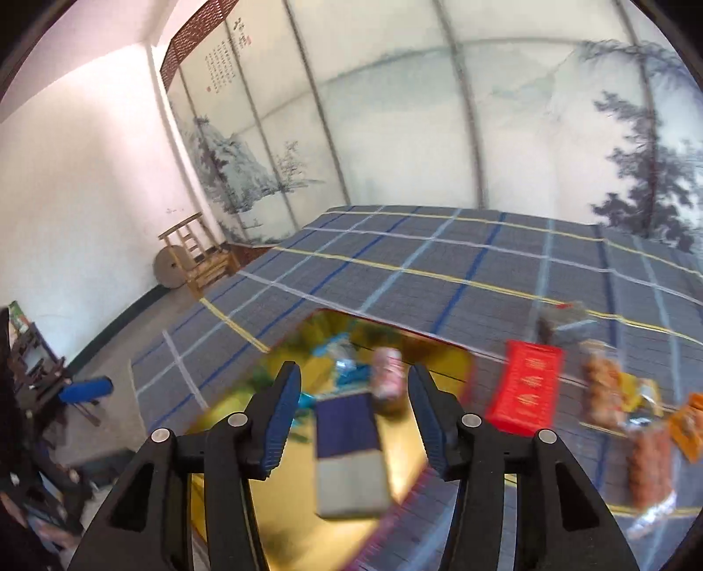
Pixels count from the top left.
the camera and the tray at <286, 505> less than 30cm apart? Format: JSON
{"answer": true}
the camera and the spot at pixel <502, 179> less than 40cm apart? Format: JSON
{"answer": false}
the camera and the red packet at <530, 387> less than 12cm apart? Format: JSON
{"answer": false}
